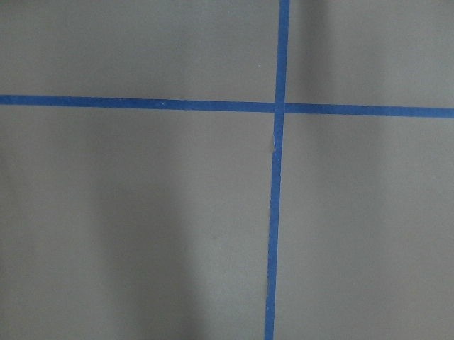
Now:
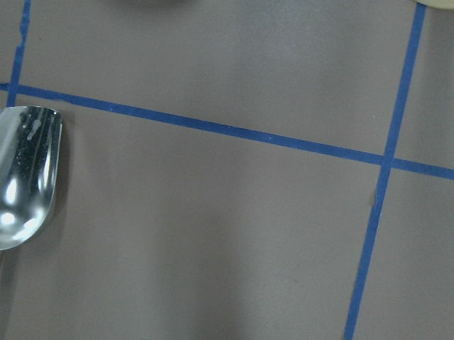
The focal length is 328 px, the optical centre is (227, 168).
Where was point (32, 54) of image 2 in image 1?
out of view
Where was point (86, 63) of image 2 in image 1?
out of view
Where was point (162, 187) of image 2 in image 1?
[66, 172]
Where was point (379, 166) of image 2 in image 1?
[273, 114]
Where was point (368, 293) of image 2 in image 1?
[283, 234]
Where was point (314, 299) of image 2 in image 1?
[235, 250]
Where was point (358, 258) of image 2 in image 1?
[269, 204]
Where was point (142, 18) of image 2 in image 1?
out of view
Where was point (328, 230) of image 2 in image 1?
[236, 183]
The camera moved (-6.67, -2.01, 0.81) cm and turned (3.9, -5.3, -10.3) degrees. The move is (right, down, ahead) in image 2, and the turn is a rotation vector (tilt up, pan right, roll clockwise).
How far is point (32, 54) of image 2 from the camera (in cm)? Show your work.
In image 1: out of view, so can't triangulate
Depth by eye: about 35.4 cm
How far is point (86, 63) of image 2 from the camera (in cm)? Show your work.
In image 1: out of view, so can't triangulate
Depth by eye: about 35.0 cm
